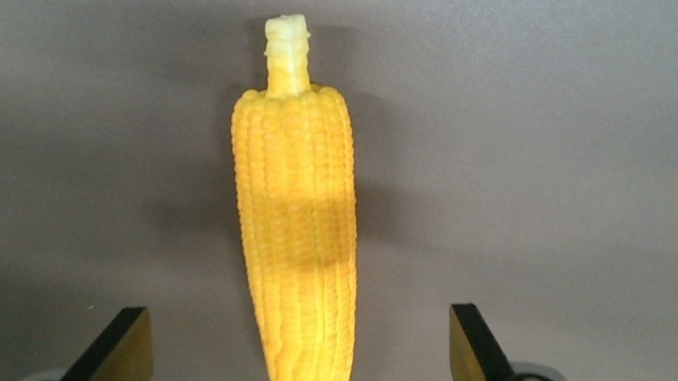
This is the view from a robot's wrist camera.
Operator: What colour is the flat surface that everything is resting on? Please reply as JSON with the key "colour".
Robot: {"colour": "grey"}
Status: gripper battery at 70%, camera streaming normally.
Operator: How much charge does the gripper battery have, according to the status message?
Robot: The gripper battery is at 70%.
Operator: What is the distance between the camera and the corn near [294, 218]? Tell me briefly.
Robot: Maybe 19.6 centimetres.
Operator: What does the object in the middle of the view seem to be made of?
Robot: Plastic or rubber, it seems
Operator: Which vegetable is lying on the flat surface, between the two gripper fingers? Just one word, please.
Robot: Corn
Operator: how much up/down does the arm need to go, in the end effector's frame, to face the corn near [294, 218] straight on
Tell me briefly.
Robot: Just 2.0 centimetres up.
